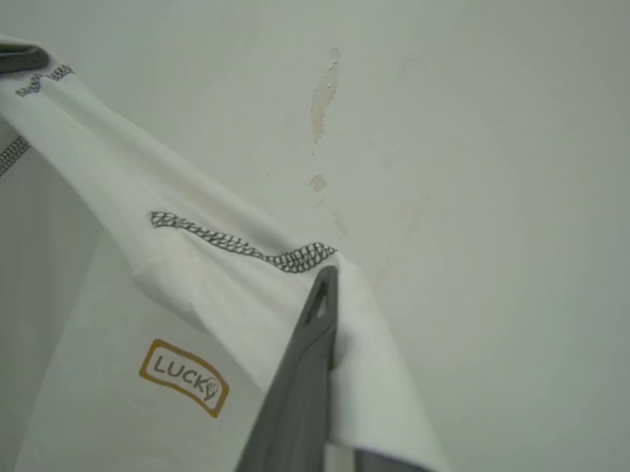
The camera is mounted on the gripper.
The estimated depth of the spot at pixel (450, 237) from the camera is 29.1cm.
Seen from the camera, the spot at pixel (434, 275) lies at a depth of 29.1cm.
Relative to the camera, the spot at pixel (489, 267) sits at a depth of 27.8cm.
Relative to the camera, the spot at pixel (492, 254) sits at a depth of 27.8cm.
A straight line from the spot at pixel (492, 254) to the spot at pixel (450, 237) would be 3.9cm long.
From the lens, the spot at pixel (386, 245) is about 31.0cm away.
